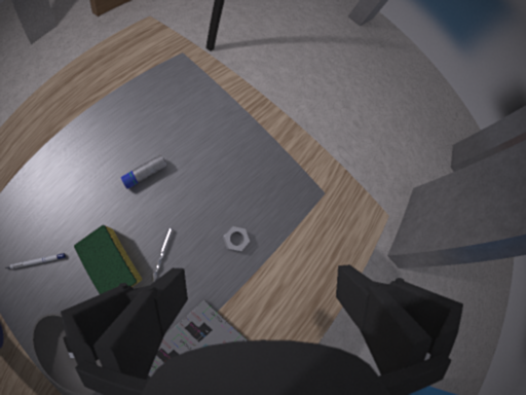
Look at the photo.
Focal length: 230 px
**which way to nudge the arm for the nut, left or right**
Left.

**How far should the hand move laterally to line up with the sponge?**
Left 196 millimetres.

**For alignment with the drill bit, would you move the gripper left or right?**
Left.

